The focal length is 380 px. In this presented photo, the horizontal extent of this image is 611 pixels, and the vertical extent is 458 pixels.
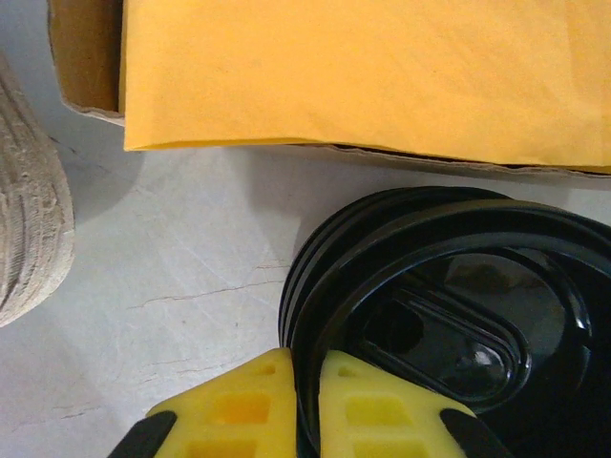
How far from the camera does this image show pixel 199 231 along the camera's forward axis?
14.6 centimetres

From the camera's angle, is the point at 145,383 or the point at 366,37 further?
the point at 145,383

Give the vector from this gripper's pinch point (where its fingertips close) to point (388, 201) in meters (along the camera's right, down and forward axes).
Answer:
(0.024, -0.043, 0.015)

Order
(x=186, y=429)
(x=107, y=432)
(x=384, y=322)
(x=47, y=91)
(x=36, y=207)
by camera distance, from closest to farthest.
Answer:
(x=186, y=429) → (x=36, y=207) → (x=384, y=322) → (x=47, y=91) → (x=107, y=432)

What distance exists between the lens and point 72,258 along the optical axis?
0.110m

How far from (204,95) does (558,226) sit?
8.0 centimetres

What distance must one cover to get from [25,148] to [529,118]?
120 mm

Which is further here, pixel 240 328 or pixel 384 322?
pixel 240 328

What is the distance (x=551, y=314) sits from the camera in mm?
109

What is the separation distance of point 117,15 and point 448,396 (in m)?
0.143

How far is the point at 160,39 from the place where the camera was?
8.6 cm

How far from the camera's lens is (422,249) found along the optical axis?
0.250ft

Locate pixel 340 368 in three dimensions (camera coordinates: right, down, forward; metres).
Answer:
(0.008, 0.030, 0.080)

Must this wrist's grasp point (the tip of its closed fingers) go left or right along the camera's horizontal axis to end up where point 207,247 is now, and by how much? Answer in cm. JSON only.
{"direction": "left", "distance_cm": 3.8}

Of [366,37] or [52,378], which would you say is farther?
[52,378]

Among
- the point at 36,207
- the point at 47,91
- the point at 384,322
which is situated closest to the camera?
the point at 36,207

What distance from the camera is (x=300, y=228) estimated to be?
14.6 centimetres

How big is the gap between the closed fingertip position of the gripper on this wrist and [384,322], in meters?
0.031

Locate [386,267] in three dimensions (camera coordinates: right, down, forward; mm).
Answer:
(18, 8, 77)

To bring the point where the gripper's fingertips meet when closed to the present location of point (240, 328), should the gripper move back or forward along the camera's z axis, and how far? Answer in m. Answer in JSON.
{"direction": "forward", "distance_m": 0.059}

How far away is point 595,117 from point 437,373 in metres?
0.082

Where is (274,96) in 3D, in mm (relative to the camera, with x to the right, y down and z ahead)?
(-6, -30, 85)

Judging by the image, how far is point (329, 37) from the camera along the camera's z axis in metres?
0.090

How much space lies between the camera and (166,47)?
0.282 feet

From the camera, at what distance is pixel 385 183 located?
143 mm

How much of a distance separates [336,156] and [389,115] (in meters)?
0.054
